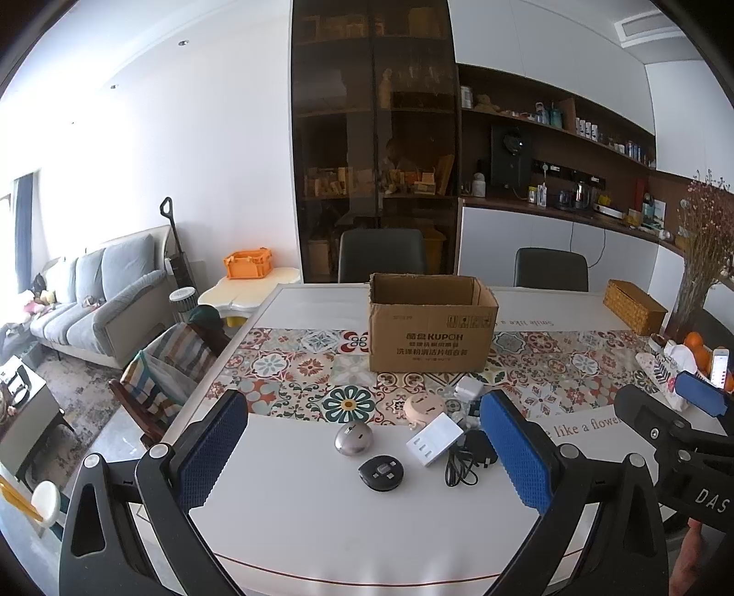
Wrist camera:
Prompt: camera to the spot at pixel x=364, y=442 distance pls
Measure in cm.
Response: 37.7

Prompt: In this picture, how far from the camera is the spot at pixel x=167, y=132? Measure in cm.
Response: 144.7

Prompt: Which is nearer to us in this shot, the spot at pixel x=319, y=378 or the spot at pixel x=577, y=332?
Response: spot at pixel x=319, y=378

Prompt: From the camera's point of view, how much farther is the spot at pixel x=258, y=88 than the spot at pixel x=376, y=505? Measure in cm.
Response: 102.7

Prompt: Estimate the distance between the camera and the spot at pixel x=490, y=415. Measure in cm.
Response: 9.7

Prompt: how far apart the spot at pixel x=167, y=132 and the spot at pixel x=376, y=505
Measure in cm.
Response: 252.8

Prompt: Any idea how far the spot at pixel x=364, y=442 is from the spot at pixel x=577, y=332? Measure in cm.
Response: 67.0

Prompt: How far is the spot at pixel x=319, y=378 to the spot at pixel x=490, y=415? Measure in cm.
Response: 47.1

